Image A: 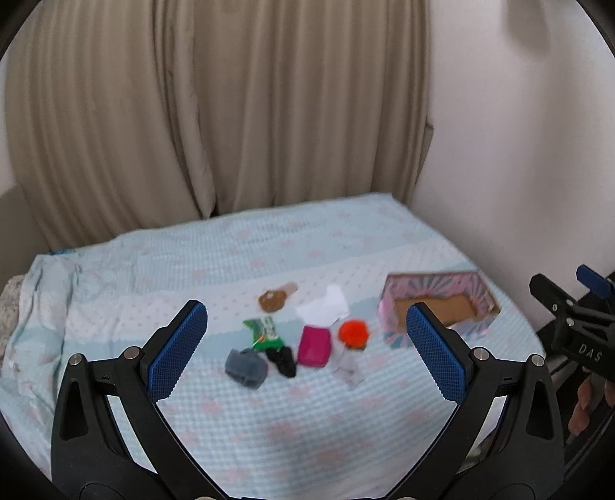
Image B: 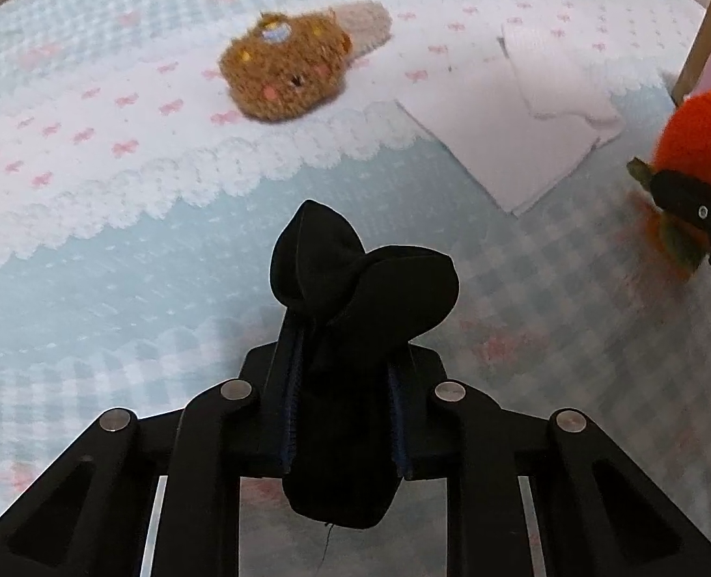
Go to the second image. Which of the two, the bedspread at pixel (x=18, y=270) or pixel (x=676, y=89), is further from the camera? Pixel (x=676, y=89)
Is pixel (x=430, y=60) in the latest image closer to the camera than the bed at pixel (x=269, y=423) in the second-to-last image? Yes
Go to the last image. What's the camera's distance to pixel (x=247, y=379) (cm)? About 8.9 centimeters
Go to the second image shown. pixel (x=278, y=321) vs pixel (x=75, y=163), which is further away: Pixel (x=75, y=163)
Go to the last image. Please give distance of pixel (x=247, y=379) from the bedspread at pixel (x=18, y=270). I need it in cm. About 16.7 centimeters
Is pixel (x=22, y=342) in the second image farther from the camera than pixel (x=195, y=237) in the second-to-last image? No
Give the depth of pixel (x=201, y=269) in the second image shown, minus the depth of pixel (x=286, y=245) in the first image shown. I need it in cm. -68.9 centimeters
